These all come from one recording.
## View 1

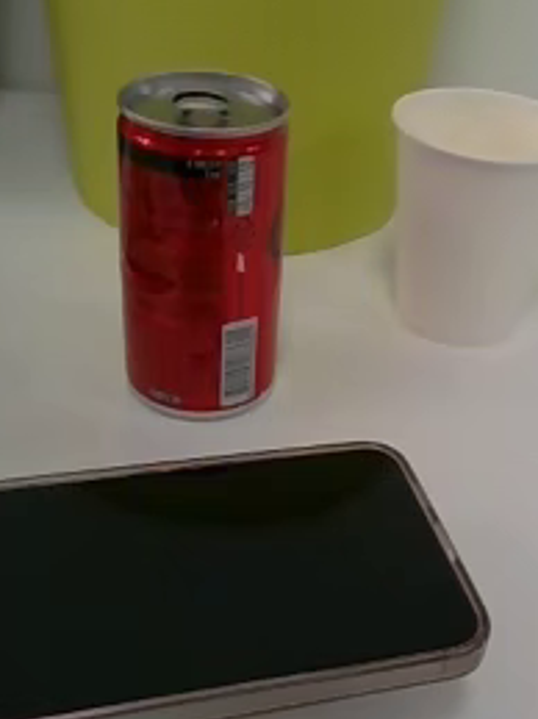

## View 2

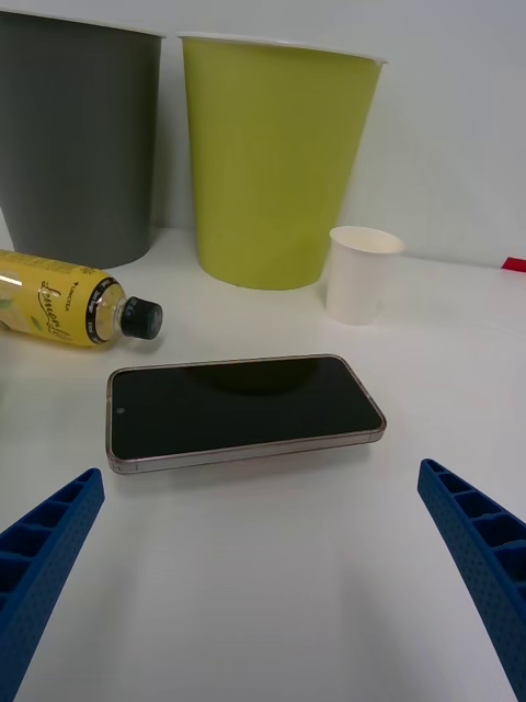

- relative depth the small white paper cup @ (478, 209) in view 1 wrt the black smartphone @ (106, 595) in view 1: 13.1 centimeters
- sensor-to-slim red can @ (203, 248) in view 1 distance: 33.6 centimeters
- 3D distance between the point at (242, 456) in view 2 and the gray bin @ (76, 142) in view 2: 34.0 centimeters
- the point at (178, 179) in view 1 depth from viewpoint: 32.4 centimeters
